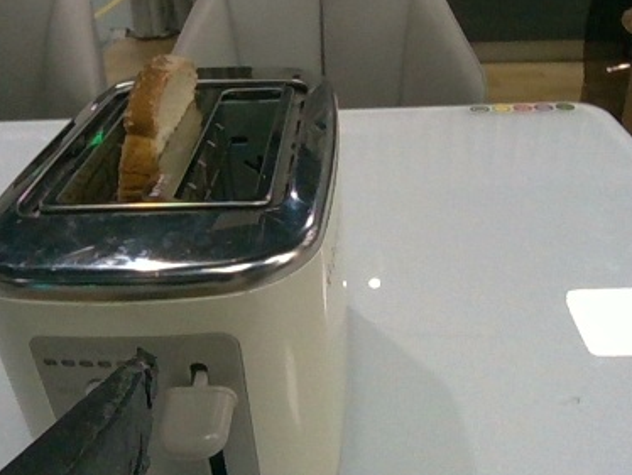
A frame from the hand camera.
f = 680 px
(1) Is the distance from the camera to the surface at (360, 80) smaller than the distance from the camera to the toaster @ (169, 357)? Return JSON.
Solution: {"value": false}
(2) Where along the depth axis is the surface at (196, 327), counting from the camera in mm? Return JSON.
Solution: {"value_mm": 260}
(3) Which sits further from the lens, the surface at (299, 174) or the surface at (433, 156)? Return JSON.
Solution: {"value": "surface at (433, 156)"}
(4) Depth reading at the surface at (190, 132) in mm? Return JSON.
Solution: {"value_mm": 375}
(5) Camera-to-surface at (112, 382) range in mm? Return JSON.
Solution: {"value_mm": 92}
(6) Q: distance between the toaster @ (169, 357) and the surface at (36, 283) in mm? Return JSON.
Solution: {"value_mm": 57}
